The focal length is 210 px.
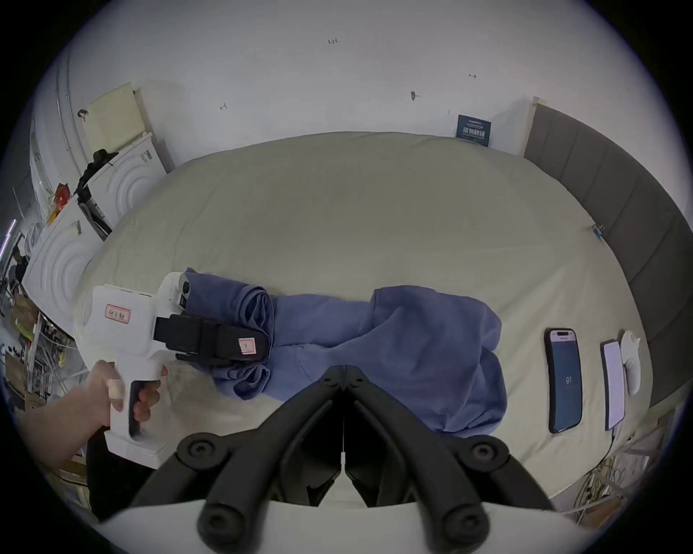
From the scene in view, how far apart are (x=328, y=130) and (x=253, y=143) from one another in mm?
437

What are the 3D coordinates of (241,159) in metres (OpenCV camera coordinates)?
(-0.432, -0.485, 0.678)

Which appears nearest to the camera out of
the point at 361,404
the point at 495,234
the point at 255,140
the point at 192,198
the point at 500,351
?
the point at 361,404

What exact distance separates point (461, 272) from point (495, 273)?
0.058 m

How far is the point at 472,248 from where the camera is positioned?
285 mm

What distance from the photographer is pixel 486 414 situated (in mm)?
123

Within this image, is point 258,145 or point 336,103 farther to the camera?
point 258,145

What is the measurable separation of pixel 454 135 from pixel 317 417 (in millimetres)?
1115

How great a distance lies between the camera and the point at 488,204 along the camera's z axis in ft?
1.154

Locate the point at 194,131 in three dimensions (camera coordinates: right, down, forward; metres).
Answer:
(-0.948, -0.909, 0.814)

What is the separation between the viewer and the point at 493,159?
20.84 inches

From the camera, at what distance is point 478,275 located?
255 millimetres

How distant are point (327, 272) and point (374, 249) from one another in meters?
0.077

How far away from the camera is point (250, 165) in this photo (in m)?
0.592

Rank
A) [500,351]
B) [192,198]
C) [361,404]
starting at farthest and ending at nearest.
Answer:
[192,198] > [500,351] > [361,404]

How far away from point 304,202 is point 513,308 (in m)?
0.407

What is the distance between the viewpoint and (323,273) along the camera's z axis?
0.915 feet

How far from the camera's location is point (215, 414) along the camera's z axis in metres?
0.169

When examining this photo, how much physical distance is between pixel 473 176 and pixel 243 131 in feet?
3.680

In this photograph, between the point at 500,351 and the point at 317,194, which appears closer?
the point at 500,351

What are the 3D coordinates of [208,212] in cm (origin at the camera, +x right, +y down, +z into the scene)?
(-34.6, -16.3, 42.2)

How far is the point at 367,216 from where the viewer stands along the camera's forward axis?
346 millimetres

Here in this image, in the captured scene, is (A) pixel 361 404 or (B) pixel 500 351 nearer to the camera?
(A) pixel 361 404
